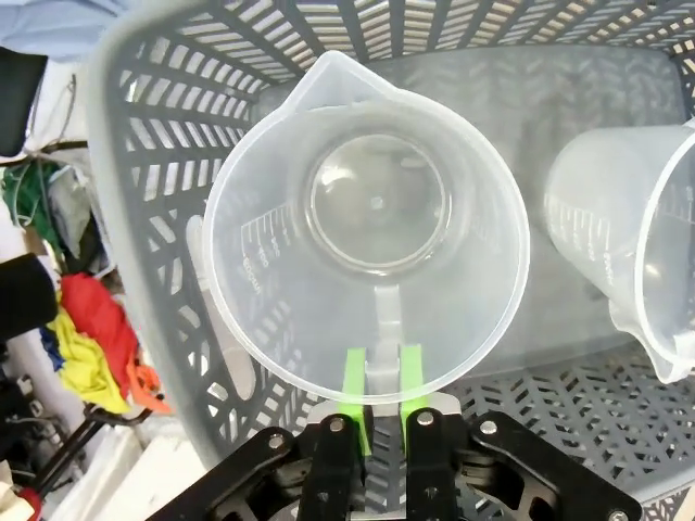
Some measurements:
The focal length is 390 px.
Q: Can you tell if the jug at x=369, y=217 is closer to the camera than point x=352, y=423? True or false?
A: False.
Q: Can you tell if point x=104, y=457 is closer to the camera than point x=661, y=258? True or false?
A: False.
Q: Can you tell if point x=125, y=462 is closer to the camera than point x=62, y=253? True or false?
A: False.
